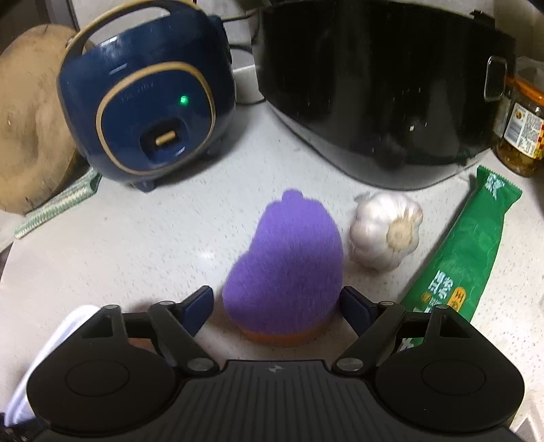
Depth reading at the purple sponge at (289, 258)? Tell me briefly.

15.7 centimeters or so.

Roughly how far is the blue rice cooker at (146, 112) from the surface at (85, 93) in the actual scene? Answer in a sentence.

It's about 7.4 centimeters.

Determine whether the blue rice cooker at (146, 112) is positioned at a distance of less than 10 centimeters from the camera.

No.

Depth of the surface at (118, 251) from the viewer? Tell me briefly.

Depth: 23.7 centimeters.

